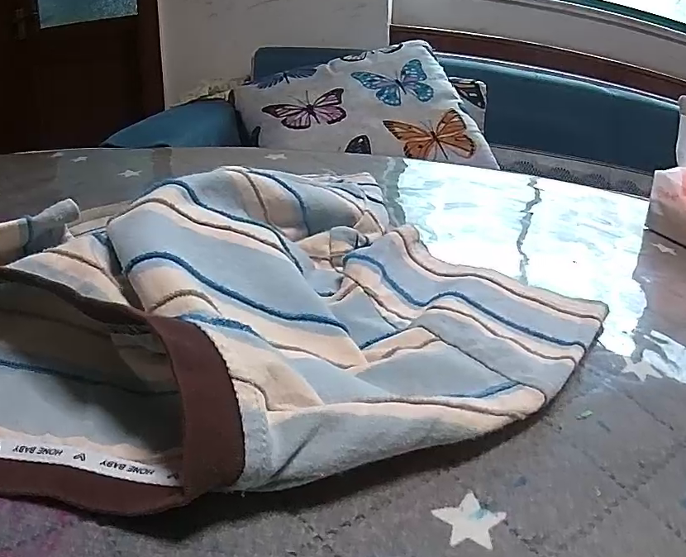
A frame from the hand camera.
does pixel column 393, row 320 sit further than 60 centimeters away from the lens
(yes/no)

No

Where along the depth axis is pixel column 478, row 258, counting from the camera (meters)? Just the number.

0.402

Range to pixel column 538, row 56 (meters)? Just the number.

2.166

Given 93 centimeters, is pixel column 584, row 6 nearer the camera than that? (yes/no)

No

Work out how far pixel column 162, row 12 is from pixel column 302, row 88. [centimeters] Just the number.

73.2

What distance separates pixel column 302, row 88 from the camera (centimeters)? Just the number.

165.4

